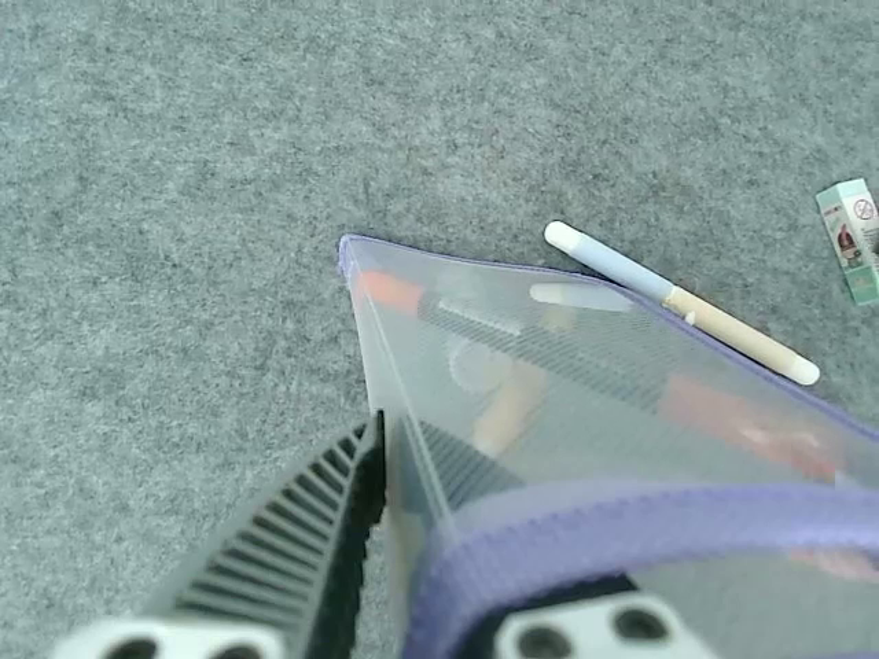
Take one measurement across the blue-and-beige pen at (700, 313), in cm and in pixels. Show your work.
Physical span ≈ 14.1 cm
Edge pixels: (545, 227), (817, 379)
Span in the image = √((817 − 545)² + (379 − 227)²) = 312 px
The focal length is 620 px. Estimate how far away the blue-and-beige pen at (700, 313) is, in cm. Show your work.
Distance from the camera = focal length × physical span ÷ span in the image = 620 × 14.1 ÷ 312 = 28.0 cm
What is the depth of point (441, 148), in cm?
29.1
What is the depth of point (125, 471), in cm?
25.1
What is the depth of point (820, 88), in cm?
32.2
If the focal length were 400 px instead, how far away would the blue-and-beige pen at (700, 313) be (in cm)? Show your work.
Distance from the camera = focal length × physical span ÷ span in the image = 400 × 14.1 ÷ 312 = 18.1 cm
